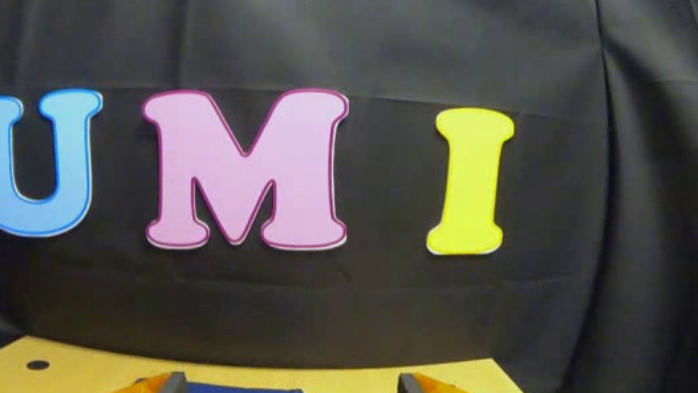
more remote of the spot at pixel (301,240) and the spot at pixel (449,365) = spot at pixel (449,365)
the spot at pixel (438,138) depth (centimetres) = 77.5
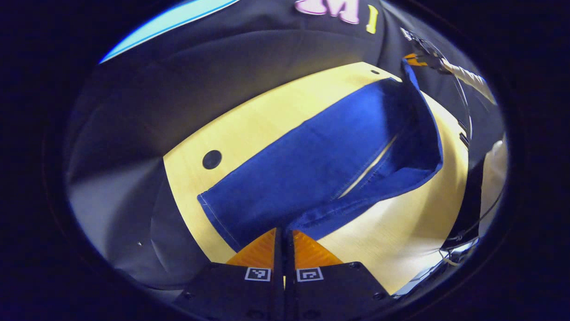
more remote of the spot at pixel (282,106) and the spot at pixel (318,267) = spot at pixel (282,106)
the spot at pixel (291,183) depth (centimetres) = 28.0
